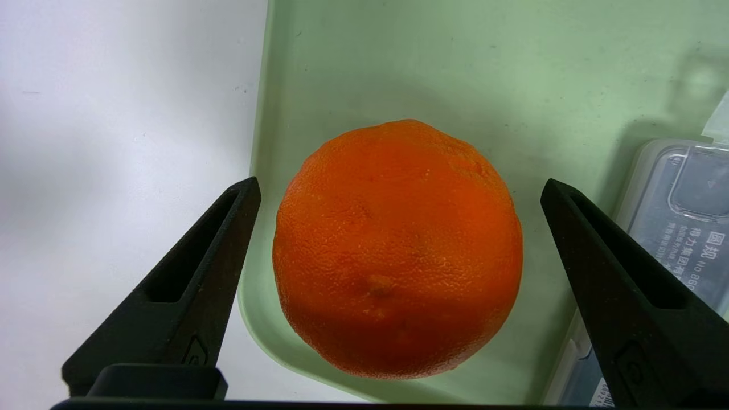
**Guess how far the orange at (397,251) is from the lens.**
About 79 millimetres.

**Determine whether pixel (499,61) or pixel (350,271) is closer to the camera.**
Pixel (350,271).

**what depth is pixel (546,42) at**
About 123 millimetres.

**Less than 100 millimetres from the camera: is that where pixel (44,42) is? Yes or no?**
No.

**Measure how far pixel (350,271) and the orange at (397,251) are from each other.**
About 12 millimetres.

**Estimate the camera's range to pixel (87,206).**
About 206 millimetres.

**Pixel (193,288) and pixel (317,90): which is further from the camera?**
Pixel (317,90).

